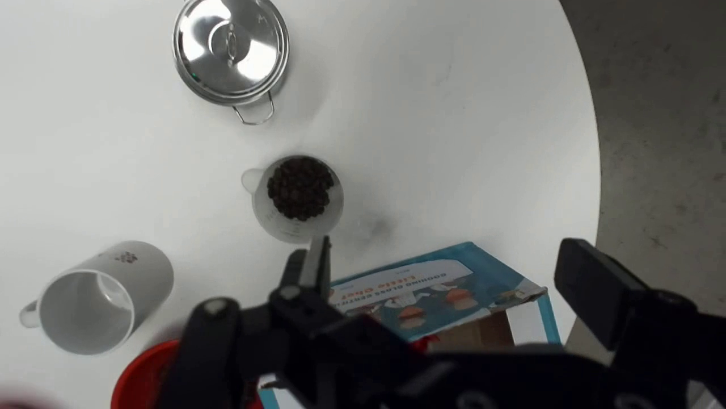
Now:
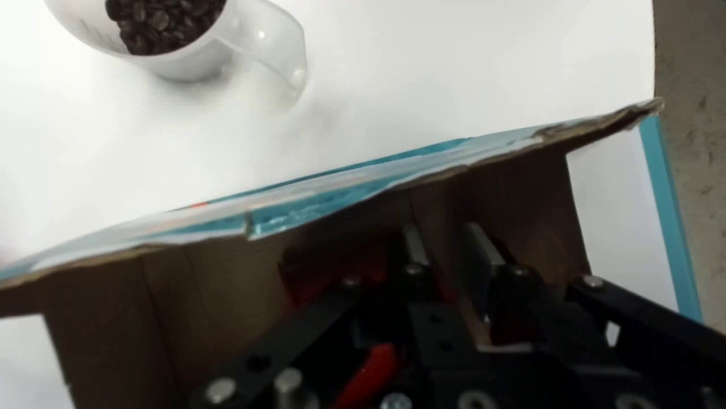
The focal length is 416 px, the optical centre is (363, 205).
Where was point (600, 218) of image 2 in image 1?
[525, 336]
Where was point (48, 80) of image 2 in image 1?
[229, 220]
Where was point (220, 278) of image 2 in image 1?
hidden
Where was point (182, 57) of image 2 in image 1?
[318, 228]
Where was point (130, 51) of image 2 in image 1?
[282, 212]
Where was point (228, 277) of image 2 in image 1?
hidden
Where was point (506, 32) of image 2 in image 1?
[502, 163]
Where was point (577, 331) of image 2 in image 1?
on the gripper
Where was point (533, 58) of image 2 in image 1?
[520, 178]
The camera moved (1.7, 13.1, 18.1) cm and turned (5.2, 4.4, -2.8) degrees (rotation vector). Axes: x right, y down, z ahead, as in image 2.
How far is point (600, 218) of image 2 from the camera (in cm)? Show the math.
Same point in image 1: (525, 336)
Lens distortion: small
Corrected for the turn = (525, 336) rotated by (-5.2, -4.4, 2.8) degrees = (487, 382)
Disparity in y = 382 − 218 = 164 px
Pixels from centre = 382 − 205 = 177 px
Depth = (focal length × move down − pixels from centre × move ahead) / disparity = (416 × 13.1 − 177 × 18.1) / 164 = (5449.6 − 3203.7) / 164 = 2245.9 / 164 = 13.7 cm
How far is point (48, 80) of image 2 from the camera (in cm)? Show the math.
Same point in image 1: (229, 220)
Lens distortion: small
Corrected for the turn = (229, 220) rotated by (-5.2, -4.4, 2.8) degrees = (190, 251)
Disparity in y = 251 − 80 = 171 px
Pixels from centre = 251 − 205 = 46 px
Depth = (focal length × move down − pixels from centre × move ahead) / disparity = (416 × 13.1 − 46 × 18.1) / 171 = (5449.6 − 832.6) / 171 = 4617 / 171 = 27.0 cm
